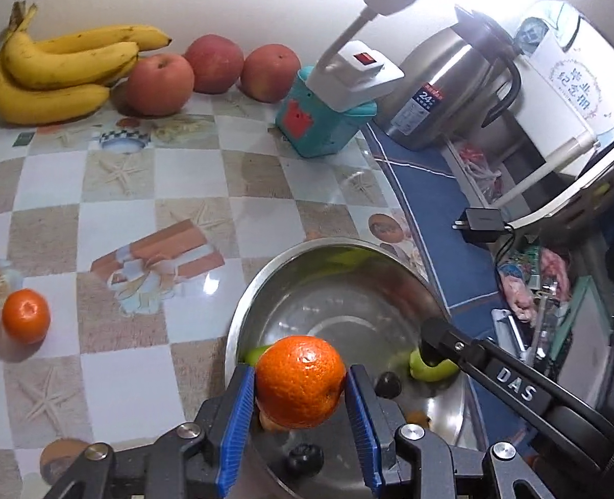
Question: Which one is closer up, the surface at <316, 30> or the steel bowl at pixel <341, 249>?
Answer: Measured from the camera, the closer of the surface at <316, 30> and the steel bowl at pixel <341, 249> is the steel bowl at pixel <341, 249>.

Question: Please report the distance between the lens and the orange at pixel <299, 381>.
Answer: In camera coordinates, the orange at pixel <299, 381> has a depth of 10.8cm.

Question: What is the distance between the camera and the white power strip at pixel <355, 72>?
Answer: The depth of the white power strip at pixel <355, 72> is 23.7cm.

Question: the depth at the teal box at pixel <322, 124>?
Answer: Along the camera's viewing axis, the teal box at pixel <322, 124> is 31.0cm out.

Question: Report the depth value at the checkered tablecloth at pixel <51, 216>.
Answer: The depth at the checkered tablecloth at pixel <51, 216> is 19.0cm.

Question: How far away from the viewer does the surface at <207, 147> sit?
Answer: The camera is separated from the surface at <207, 147> by 29.4cm.

Question: Which object, the surface at <317, 280> or the surface at <518, 180>, has more distance to the camera?
Answer: Between the surface at <518, 180> and the surface at <317, 280>, the one that lies farther from the camera is the surface at <518, 180>.

